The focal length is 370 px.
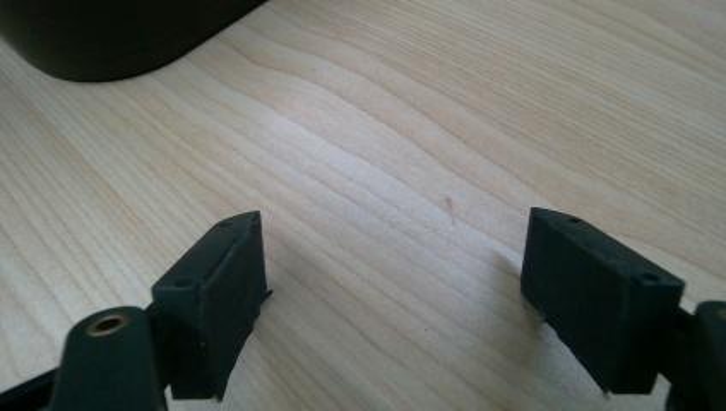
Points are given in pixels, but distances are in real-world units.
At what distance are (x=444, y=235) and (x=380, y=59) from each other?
0.08 m

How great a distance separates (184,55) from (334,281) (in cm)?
11.4

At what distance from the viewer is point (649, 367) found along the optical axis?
0.06m

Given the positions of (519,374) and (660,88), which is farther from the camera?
(660,88)

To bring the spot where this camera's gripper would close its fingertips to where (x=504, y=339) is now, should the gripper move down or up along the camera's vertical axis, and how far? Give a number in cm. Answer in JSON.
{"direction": "down", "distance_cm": 2.7}

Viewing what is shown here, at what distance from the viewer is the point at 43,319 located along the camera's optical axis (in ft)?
0.33

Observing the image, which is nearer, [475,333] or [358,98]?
[475,333]

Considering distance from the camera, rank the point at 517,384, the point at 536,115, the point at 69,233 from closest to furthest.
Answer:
the point at 517,384 → the point at 69,233 → the point at 536,115

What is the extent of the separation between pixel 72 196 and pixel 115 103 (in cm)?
4.0

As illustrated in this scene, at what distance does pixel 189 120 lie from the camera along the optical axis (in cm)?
13.4

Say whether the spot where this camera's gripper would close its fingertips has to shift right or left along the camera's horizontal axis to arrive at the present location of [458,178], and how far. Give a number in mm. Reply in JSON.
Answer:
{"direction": "right", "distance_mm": 22}

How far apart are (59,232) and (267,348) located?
76mm

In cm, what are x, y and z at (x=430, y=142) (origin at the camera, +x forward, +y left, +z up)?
(12.8, -2.4, 2.2)

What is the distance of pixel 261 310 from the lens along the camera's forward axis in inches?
4.03

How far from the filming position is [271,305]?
10.2 centimetres

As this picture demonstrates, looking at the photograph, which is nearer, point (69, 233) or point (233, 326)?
point (233, 326)

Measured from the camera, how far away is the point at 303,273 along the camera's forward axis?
107mm

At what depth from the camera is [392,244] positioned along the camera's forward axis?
0.362 feet

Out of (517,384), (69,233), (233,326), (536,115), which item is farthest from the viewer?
(536,115)

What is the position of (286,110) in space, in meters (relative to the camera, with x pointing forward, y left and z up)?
(0.136, 0.027, 0.035)

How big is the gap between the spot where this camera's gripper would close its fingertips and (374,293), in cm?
1.9

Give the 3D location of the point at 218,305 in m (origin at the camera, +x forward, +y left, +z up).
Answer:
(0.065, 0.025, -0.017)

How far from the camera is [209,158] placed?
12.6cm

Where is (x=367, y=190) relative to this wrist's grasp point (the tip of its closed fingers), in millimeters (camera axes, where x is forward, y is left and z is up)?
(7, 7, 13)

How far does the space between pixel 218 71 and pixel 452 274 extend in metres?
0.12

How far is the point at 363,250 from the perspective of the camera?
0.360 ft
